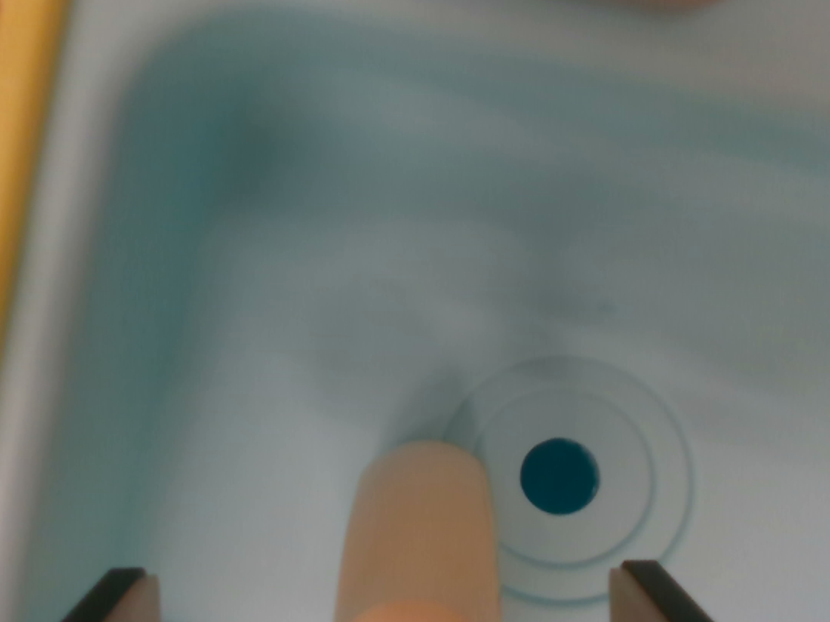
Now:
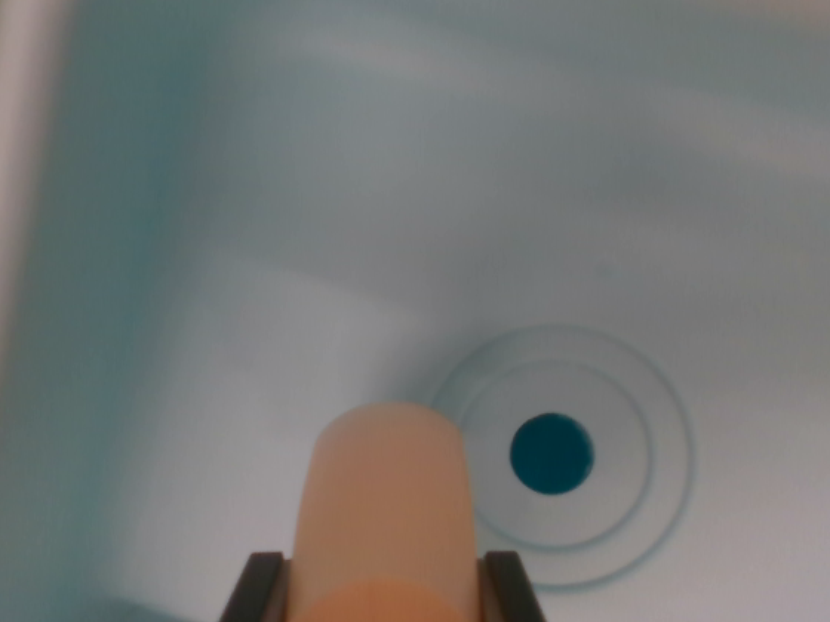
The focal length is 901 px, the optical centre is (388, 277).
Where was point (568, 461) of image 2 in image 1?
[575, 483]
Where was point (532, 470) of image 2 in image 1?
[542, 492]
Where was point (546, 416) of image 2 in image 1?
[553, 441]
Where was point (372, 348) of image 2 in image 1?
[389, 382]
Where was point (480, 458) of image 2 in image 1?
[493, 482]
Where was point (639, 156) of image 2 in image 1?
[634, 196]
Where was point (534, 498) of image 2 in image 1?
[544, 518]
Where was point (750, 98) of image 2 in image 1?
[736, 144]
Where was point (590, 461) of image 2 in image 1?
[596, 483]
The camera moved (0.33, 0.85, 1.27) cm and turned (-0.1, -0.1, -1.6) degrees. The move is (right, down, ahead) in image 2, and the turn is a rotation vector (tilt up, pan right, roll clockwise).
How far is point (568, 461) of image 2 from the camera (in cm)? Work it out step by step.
Same point in image 1: (575, 483)
Lens distortion: small
With the camera's turn undone = (575, 483) rotated by (0.1, 0.1, 1.6) degrees = (571, 487)
Shift in y = 487 - 461 = 26 px
Pixels from centre = 487 - 277 = 210 px
Depth = (focal length · move down - pixels from centre · move ahead) / shift = (901 · 0.85 - 210 · 1.27) / 26 = (765.85 - 266.7) / 26 = 499.15 / 26 = 19.2 cm
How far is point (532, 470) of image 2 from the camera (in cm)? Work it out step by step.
Same point in image 1: (542, 492)
Lens distortion: small
With the camera's turn undone = (542, 492) rotated by (0.1, 0.1, 1.6) degrees = (538, 495)
Shift in y = 495 - 470 = 25 px
Pixels from centre = 495 - 277 = 218 px
Depth = (focal length · move down - pixels from centre · move ahead) / shift = (901 · 0.85 - 218 · 1.27) / 25 = (765.85 - 276.86) / 25 = 488.99 / 25 = 19.6 cm
